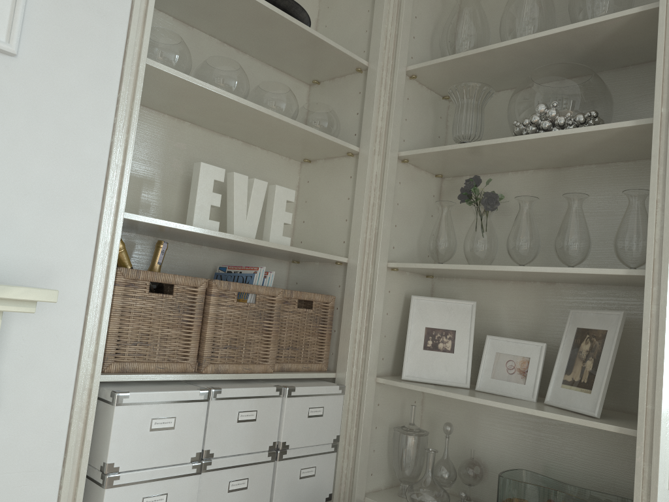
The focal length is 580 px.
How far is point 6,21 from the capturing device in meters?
1.21

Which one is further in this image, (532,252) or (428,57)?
(428,57)

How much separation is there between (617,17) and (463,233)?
91 centimetres

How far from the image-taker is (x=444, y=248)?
2.10 metres

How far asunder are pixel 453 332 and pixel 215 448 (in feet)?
2.99

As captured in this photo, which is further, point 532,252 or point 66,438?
point 532,252

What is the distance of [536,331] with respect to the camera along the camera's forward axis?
6.61ft

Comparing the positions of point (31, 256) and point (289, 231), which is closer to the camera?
point (31, 256)

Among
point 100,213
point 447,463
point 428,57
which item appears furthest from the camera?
point 428,57

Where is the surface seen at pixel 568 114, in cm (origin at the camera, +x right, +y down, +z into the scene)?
(70, -41, 175)

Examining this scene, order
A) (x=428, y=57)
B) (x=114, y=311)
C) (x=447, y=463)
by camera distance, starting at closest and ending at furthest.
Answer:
(x=114, y=311), (x=447, y=463), (x=428, y=57)

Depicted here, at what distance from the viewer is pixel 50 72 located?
129 cm

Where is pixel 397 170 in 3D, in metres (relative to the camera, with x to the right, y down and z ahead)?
(0.23, -0.30, 2.16)

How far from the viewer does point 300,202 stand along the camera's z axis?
7.64 feet

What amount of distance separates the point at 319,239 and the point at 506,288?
2.35 feet

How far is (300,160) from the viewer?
233 centimetres

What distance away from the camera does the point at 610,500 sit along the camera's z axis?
1.69m

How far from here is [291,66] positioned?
2230 millimetres

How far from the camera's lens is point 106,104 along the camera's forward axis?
138 centimetres

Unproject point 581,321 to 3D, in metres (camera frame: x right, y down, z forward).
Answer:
(0.75, 0.22, 1.77)

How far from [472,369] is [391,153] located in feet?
2.79

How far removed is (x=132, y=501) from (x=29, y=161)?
32.7 inches

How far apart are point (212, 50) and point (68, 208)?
965mm
